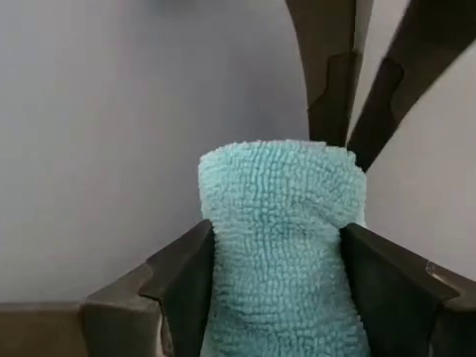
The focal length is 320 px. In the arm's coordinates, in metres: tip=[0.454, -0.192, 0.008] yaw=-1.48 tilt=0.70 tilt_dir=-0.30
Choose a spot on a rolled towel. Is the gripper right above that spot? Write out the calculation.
Rolled towel: at (281, 238)
Spot straight below the gripper: (276, 237)
Error right in the image ≈ -0.006 m
Error up in the image ≈ -0.002 m
Image right, in the arm's axes = (cos(yaw), sin(yaw)) = (cos(-1.48), sin(-1.48)) = (0.091, -0.996)
Image up, in the arm's axes = (-sin(yaw), cos(yaw)) = (0.996, 0.091)
Move = error right × image right + error up × image up = -0.006 × (0.091, -0.996) + (-0.002) × (0.996, 0.091) = (-0.003, 0.006) m
New position = tip + move = (0.454, -0.192) + (-0.003, 0.006) = (0.451, -0.186) m
Length of the move = √((-0.003)² + 0.006²) = 0.007 m
Lined up (within 0.02 m)? 0.007 < 0.02, so yes
